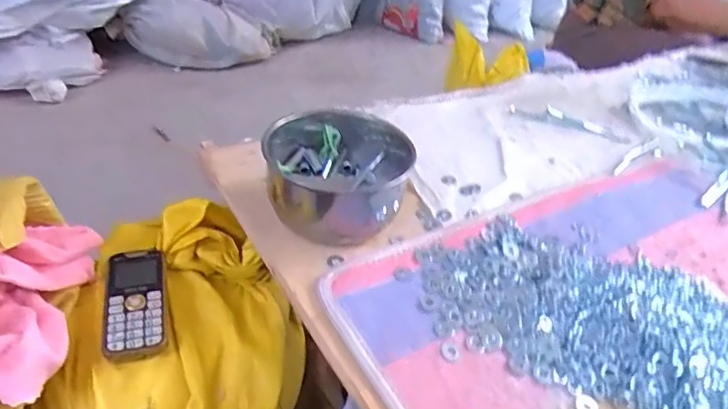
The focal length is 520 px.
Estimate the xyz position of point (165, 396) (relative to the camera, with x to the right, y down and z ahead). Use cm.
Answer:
(-18.3, 17.8, 48.7)

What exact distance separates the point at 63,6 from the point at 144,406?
1306mm

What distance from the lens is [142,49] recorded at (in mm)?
1623

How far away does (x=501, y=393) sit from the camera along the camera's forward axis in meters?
0.447

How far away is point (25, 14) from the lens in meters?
1.437

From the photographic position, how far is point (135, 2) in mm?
1551

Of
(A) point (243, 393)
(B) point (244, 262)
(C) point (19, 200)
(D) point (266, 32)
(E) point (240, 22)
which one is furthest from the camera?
(D) point (266, 32)

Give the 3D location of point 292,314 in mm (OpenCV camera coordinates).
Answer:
(-82, 125, 595)

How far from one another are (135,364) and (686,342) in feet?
1.668

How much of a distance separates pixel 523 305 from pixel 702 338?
159 millimetres

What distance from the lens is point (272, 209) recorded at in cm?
58.5

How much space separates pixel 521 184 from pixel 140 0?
52.37 inches

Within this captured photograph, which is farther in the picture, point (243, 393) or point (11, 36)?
point (11, 36)

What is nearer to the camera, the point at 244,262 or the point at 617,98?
the point at 244,262

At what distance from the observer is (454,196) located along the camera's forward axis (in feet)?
2.216

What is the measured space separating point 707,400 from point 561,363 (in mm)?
117

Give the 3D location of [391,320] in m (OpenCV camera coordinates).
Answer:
(0.026, 0.108, 0.487)

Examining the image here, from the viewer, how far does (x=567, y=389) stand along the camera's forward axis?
0.455 m

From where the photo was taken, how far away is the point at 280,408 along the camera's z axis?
1.717 feet

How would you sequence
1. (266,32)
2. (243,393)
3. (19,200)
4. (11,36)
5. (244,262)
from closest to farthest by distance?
(19,200) < (243,393) < (244,262) < (11,36) < (266,32)

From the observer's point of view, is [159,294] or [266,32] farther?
[266,32]

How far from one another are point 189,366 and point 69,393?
102 millimetres

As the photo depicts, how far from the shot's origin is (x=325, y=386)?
0.619 metres
